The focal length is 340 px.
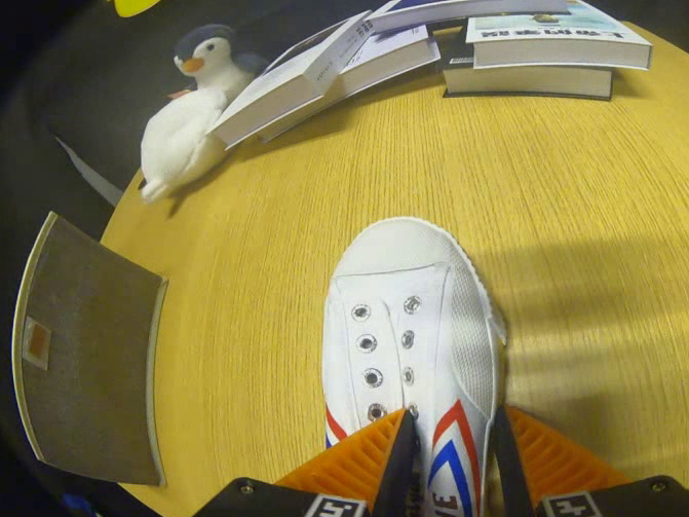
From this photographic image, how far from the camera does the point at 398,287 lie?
153 millimetres

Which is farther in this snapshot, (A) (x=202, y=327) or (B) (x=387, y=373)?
(A) (x=202, y=327)

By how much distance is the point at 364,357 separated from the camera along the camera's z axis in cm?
14.5

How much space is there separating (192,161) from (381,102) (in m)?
0.243

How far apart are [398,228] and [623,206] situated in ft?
0.491

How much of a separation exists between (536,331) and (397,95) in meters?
0.301

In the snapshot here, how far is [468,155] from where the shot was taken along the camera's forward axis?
23.6cm

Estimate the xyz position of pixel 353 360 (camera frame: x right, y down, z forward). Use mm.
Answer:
(2, 52, 147)

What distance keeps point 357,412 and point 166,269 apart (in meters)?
0.334

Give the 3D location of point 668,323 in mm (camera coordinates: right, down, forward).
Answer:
(174, 39, 117)

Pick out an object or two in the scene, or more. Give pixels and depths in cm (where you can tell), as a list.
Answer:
- penguin plush [189, 111]
- yellow wood-grain worktop [659, 241]: 13.8 cm

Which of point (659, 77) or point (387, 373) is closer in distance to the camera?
point (387, 373)

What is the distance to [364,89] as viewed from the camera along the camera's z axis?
0.356 m

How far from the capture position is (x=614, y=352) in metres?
0.129

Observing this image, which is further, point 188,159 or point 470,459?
point 188,159

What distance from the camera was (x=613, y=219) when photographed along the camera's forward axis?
160 mm

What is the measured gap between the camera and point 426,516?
0.095 metres

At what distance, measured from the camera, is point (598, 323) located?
14.1cm
